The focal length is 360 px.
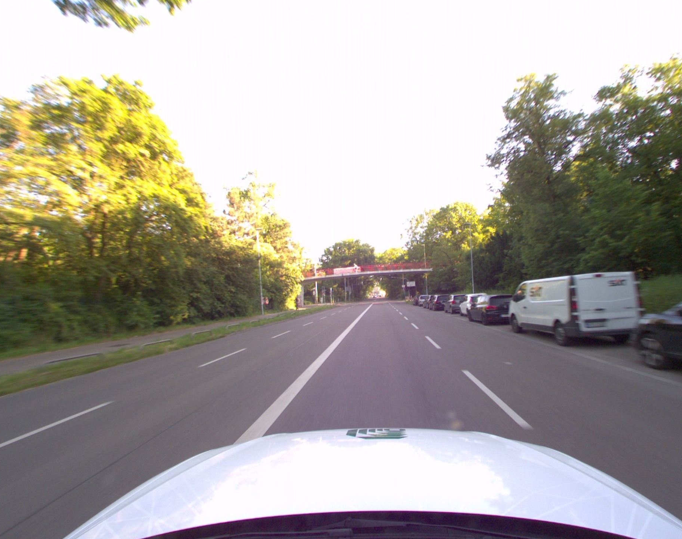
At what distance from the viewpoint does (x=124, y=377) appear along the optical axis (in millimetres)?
8533

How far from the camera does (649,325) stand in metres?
6.43

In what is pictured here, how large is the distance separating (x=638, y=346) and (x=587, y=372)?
5.40ft

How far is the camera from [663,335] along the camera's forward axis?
6034mm

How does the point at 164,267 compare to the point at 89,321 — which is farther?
the point at 164,267

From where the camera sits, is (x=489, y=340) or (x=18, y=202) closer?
(x=489, y=340)

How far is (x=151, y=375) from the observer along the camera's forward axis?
333 inches

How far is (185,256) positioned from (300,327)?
27.1ft

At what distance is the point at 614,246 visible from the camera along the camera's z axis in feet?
51.5

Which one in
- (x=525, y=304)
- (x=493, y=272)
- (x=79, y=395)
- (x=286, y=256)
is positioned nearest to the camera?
(x=79, y=395)

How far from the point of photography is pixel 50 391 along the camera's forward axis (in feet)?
24.6

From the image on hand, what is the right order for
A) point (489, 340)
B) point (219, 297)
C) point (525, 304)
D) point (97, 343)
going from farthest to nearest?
1. point (219, 297)
2. point (97, 343)
3. point (525, 304)
4. point (489, 340)

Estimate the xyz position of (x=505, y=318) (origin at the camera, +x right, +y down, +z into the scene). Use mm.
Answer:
(7557, 2194, 15795)

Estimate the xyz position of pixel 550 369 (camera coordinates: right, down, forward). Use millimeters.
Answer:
(4147, 1946, 6689)

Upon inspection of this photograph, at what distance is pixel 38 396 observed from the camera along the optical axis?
7.16 meters

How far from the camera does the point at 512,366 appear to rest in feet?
23.0

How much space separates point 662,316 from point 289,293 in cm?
4447

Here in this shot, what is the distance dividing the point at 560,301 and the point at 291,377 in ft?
24.9

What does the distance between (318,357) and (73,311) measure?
1320 cm

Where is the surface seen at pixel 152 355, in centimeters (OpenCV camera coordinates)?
(-606, 279, 1220)

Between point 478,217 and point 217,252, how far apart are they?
54769mm

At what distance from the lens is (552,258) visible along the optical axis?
72.8ft

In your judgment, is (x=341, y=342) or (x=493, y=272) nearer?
(x=341, y=342)
